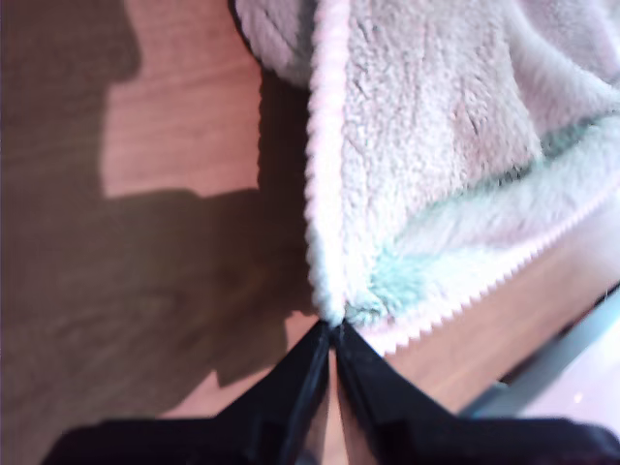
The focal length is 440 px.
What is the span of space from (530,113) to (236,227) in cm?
14.9

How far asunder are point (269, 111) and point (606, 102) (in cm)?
17.5

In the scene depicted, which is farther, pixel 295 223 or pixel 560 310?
pixel 560 310

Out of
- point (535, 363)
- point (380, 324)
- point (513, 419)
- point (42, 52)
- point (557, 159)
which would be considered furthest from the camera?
point (535, 363)

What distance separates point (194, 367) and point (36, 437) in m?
0.047

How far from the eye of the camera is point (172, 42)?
135 millimetres

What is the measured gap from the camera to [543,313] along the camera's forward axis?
0.849 feet

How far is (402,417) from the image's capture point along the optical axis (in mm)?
78

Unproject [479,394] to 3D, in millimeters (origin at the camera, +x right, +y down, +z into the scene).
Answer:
(85, 82, 232)

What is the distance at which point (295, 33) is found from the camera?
0.142m

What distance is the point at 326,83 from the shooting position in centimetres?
13.5

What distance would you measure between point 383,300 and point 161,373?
2.99 inches

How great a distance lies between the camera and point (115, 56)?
12.7 cm

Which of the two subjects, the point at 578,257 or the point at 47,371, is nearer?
the point at 47,371

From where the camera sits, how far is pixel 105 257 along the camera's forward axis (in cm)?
13.0

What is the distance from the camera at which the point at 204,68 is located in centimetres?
14.1

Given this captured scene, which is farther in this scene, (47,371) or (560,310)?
(560,310)

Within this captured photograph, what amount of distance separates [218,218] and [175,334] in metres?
0.040

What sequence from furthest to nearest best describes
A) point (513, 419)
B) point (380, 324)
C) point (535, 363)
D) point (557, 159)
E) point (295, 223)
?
point (535, 363)
point (557, 159)
point (295, 223)
point (380, 324)
point (513, 419)

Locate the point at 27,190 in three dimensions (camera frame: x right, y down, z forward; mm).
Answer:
(-78, -13, 118)

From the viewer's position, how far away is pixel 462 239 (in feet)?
0.592

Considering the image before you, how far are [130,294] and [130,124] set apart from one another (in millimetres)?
51

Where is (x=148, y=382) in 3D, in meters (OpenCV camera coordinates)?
(-0.053, 0.046, 0.139)
